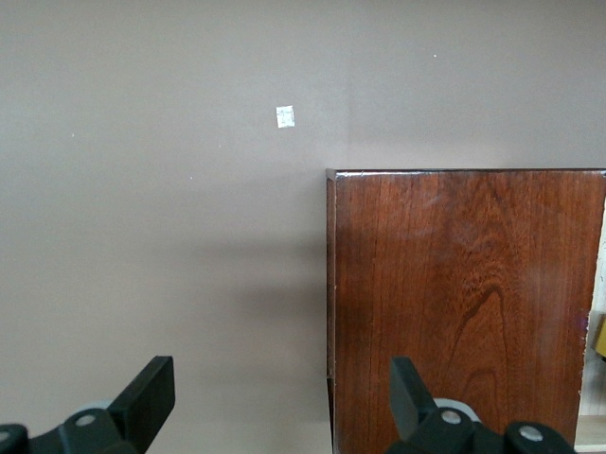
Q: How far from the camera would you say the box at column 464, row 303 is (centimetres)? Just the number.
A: 36.1
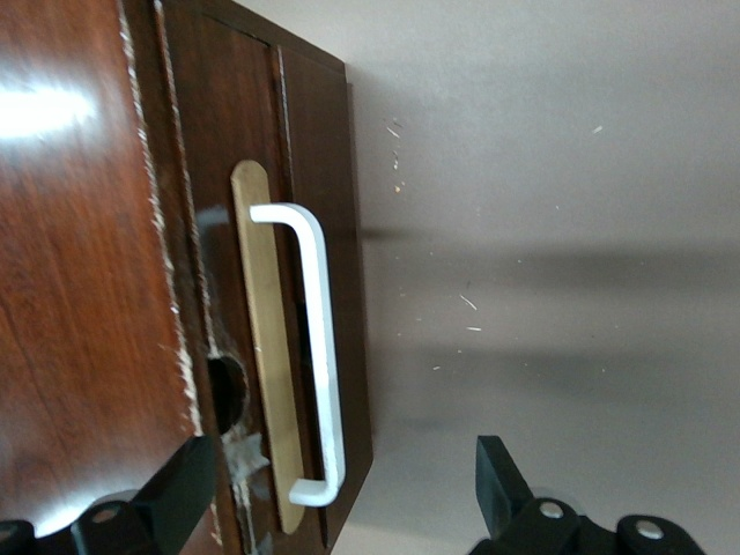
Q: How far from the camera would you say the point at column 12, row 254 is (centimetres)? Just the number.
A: 18.8
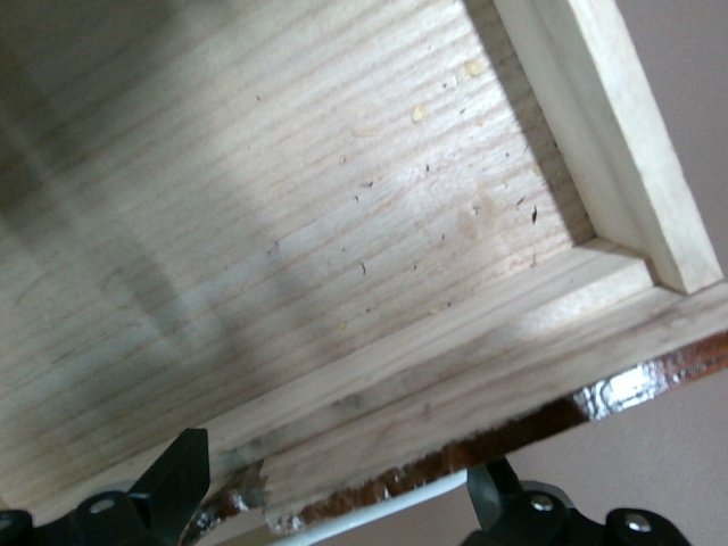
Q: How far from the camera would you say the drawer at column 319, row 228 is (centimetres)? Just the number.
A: 17.5
